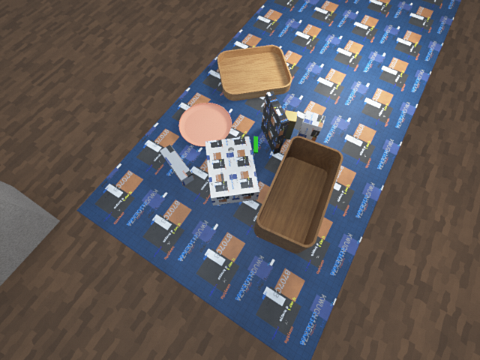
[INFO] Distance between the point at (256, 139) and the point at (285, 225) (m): 0.311
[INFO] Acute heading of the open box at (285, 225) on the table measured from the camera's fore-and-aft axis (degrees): 24
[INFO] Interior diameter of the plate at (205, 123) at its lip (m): 0.184
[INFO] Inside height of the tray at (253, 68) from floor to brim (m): 0.030
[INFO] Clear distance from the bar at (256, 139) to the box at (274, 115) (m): 0.026
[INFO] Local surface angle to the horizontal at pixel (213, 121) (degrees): 0
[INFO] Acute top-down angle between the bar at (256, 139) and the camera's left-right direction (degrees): 88
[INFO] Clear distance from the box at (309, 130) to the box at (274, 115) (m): 0.057
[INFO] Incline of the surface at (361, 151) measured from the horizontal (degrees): 0
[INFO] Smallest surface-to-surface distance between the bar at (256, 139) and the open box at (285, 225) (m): 0.090
